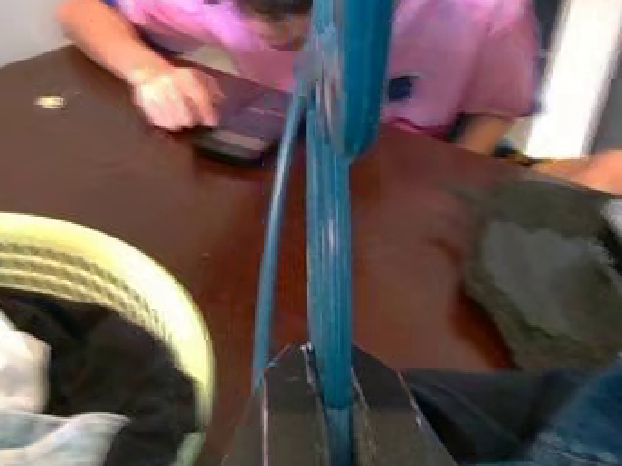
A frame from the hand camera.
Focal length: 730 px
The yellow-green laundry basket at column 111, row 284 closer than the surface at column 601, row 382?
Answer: No.
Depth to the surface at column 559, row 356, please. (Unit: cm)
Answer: 51.0 centimeters.
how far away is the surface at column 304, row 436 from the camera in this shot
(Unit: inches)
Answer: 3.2 inches.
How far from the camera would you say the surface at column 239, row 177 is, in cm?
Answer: 72.4 centimeters.
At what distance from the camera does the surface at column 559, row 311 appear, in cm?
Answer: 54.7 centimeters.
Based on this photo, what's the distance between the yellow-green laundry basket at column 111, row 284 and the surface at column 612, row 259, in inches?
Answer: 15.0 inches.
